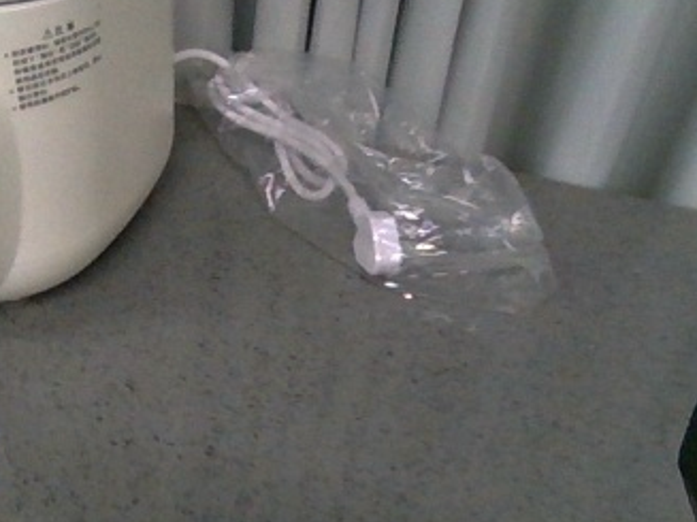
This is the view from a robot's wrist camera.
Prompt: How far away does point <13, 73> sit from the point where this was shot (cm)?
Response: Around 32.3 cm.

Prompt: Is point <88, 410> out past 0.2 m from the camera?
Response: Yes.

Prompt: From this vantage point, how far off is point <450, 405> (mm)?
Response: Around 415 mm.

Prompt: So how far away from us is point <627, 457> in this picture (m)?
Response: Around 0.408 m.

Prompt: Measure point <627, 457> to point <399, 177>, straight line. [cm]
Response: Around 18.6 cm.

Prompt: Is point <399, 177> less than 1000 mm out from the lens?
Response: Yes.

